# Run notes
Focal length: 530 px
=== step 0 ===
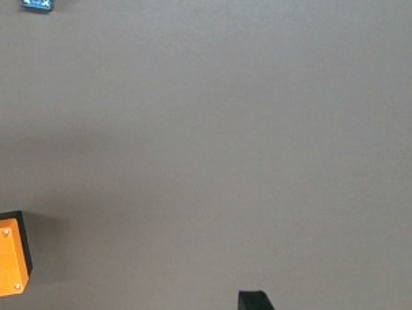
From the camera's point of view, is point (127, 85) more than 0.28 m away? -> Yes
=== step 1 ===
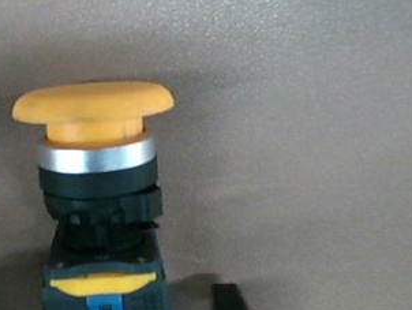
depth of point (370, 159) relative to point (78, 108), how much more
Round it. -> 0.05 m
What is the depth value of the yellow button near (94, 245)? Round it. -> 0.13 m
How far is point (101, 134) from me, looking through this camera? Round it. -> 0.12 m
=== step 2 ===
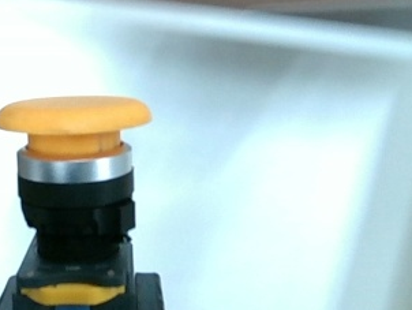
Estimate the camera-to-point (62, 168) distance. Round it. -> 0.12 m
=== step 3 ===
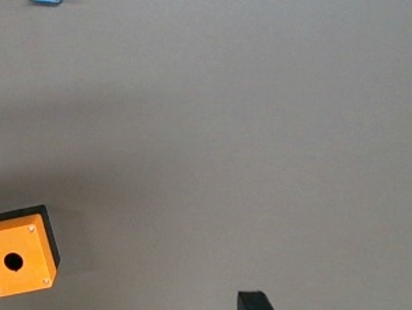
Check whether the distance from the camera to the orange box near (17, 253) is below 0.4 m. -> No
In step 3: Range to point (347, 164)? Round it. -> 0.66 m
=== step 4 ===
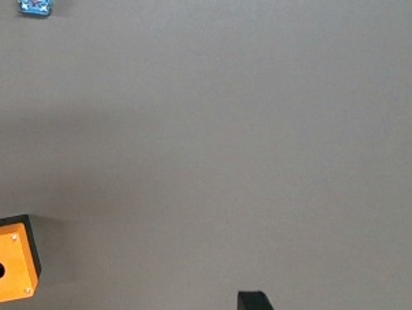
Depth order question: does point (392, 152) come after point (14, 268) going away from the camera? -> Yes
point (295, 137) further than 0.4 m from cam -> Yes
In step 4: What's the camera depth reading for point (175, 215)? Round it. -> 0.66 m
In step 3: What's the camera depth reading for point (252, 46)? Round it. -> 0.61 m
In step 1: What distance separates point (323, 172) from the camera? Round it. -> 0.16 m
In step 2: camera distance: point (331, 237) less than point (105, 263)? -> No
